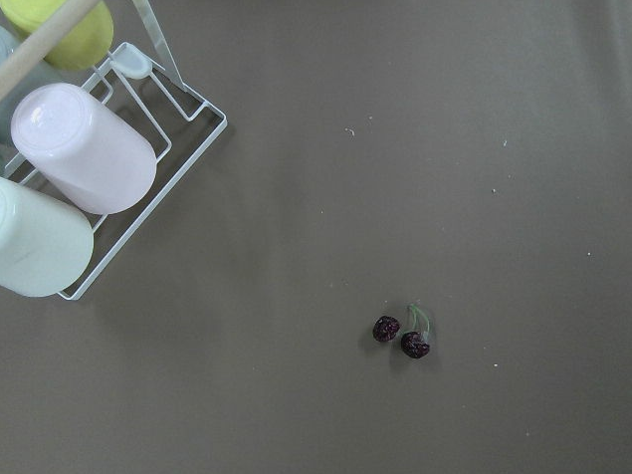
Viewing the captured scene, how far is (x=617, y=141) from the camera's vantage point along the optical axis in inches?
19.85

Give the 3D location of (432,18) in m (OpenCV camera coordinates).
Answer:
(0.129, -0.242, 0.513)

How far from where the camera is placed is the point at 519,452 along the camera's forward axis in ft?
1.429

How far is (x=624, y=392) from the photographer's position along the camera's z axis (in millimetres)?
454

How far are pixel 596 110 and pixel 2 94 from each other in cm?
55.4

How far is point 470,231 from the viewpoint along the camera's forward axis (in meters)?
0.472

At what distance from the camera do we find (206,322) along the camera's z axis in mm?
434

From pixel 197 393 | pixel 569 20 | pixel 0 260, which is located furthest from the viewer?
pixel 569 20

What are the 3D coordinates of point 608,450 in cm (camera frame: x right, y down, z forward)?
(28.3, 20.7, 44.3)

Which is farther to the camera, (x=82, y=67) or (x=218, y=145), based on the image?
(x=218, y=145)

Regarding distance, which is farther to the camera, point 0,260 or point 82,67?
point 82,67

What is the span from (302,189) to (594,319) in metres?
0.323

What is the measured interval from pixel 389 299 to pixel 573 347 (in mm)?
191

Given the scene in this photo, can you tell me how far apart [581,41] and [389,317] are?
387 millimetres

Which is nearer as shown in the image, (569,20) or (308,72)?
(308,72)

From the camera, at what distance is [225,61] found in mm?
484

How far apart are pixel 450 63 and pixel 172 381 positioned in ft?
1.418

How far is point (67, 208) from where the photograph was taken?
0.341 metres

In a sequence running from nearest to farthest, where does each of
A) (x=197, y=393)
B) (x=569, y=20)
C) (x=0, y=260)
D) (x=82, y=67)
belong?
(x=0, y=260)
(x=82, y=67)
(x=197, y=393)
(x=569, y=20)

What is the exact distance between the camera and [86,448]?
40.6 centimetres

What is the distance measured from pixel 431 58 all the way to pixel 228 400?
1.341ft

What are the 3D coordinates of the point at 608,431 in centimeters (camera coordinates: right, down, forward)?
(28.5, 18.9, 44.6)

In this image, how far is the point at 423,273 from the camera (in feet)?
1.509
